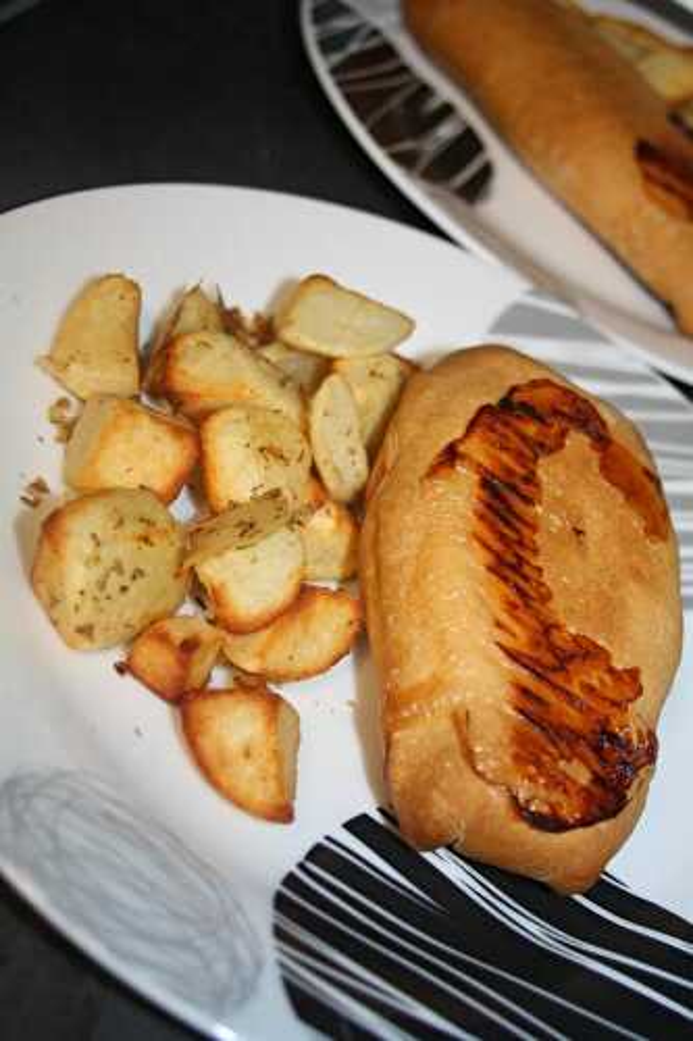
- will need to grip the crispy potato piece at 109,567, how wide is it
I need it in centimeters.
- Something like 4.0 centimeters.
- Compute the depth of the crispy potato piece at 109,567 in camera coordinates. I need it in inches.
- Its depth is about 20.4 inches.
